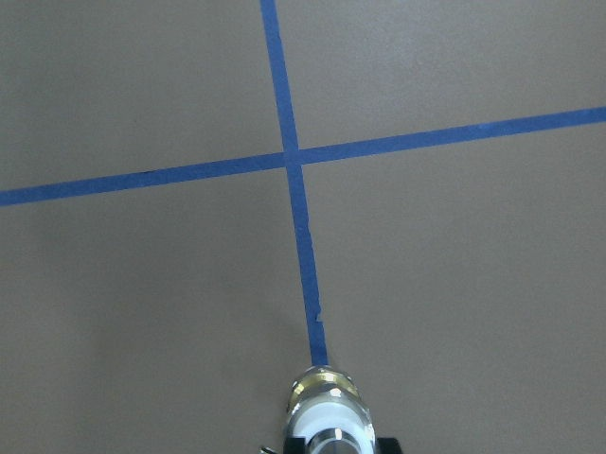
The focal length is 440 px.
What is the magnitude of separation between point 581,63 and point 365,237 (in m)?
0.182

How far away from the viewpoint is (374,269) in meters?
0.276

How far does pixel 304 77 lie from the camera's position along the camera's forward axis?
11.31 inches

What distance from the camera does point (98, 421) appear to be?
27.2 cm

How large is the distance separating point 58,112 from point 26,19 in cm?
7.0

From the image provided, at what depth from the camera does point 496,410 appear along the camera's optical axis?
0.876 feet

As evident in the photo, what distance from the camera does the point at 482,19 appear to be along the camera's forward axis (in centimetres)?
28.8

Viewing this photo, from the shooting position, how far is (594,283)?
0.893ft

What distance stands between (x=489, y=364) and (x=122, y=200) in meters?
0.254

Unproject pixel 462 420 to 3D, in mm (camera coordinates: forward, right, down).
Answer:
(267, 97, 119)

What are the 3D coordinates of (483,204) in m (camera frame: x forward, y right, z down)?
(0.278, 0.115, -0.013)

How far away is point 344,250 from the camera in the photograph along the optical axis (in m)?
0.277

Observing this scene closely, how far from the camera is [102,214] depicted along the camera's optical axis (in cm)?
28.3

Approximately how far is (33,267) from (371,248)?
0.218 m

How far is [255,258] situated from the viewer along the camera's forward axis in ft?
0.912

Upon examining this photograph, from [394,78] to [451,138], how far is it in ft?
0.178

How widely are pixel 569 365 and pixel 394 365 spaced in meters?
0.108

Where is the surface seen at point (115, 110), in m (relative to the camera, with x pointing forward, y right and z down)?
(0.288, -0.123, -0.076)

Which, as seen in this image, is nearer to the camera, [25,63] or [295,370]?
[295,370]
